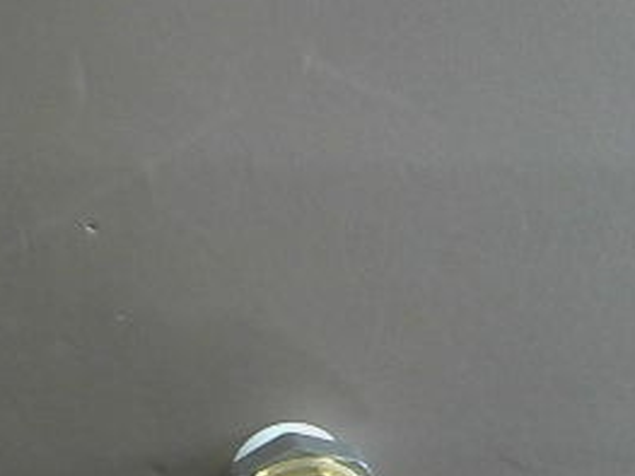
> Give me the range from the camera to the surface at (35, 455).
Maybe 28.4 centimeters.
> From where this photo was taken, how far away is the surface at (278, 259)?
Around 28.7 centimeters.
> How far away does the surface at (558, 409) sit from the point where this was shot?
Somewhere near 30.3 centimeters.
